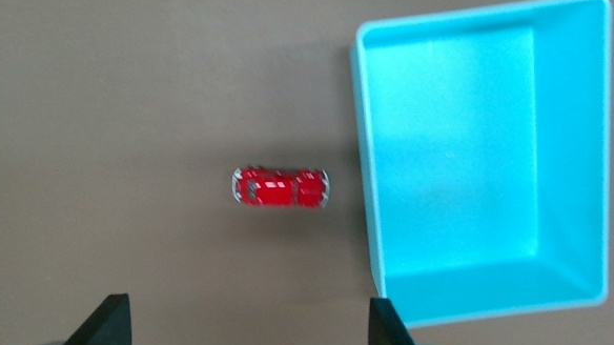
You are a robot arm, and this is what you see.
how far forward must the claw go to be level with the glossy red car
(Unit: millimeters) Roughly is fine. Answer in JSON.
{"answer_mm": 313}
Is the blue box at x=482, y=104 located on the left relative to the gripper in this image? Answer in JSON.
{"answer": false}
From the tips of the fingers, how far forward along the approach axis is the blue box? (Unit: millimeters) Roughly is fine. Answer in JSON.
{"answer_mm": 343}
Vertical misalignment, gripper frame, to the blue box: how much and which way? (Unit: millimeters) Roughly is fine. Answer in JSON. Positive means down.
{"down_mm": -88}
